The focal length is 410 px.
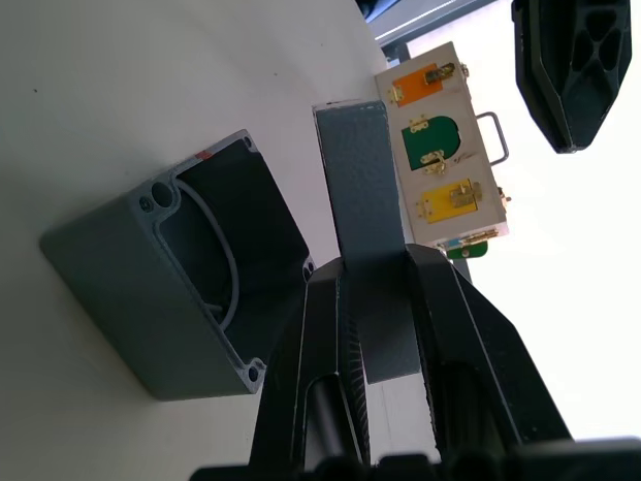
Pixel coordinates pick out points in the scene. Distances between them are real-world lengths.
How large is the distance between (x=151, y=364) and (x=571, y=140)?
0.154 metres

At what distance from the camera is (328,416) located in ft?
0.210

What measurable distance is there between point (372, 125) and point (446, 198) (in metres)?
0.499

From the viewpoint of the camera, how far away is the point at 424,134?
579 millimetres

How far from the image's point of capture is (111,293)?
0.112m

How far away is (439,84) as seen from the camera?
0.583m

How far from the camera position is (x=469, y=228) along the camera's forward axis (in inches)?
21.56

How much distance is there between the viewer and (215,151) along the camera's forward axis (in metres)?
0.141

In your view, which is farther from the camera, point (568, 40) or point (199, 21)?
point (199, 21)

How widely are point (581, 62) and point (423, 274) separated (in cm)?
10.8

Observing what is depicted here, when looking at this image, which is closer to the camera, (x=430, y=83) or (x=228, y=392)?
(x=228, y=392)

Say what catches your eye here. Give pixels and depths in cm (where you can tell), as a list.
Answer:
- white wire [232,264]
- box [184,294]: 10.8 cm

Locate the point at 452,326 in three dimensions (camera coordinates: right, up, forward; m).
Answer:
(0.022, -0.014, 0.066)

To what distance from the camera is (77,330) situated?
0.372ft

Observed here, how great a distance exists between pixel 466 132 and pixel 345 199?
1.739ft

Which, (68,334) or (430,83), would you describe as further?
(430,83)

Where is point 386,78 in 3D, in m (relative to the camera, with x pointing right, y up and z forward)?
(0.100, 0.244, 0.610)

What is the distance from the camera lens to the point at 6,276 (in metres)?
0.101
